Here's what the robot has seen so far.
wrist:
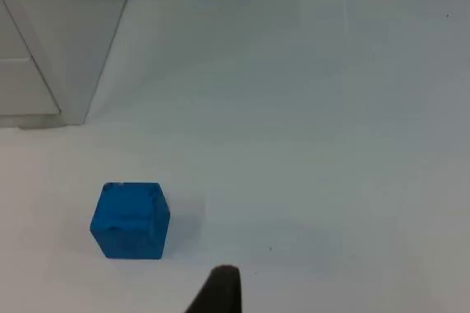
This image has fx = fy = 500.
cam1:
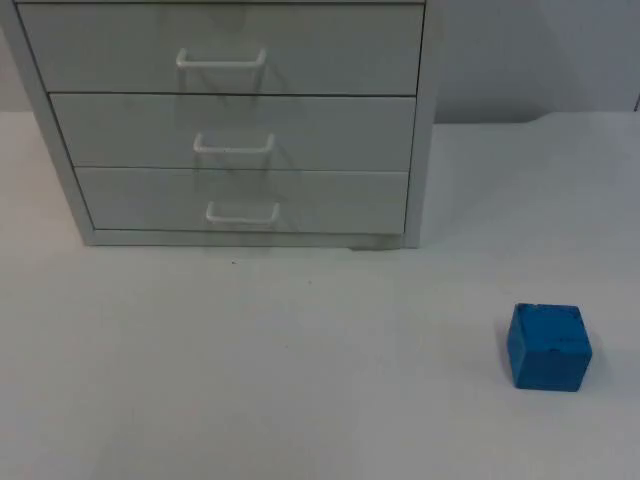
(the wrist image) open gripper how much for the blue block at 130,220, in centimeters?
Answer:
7.2 centimeters.
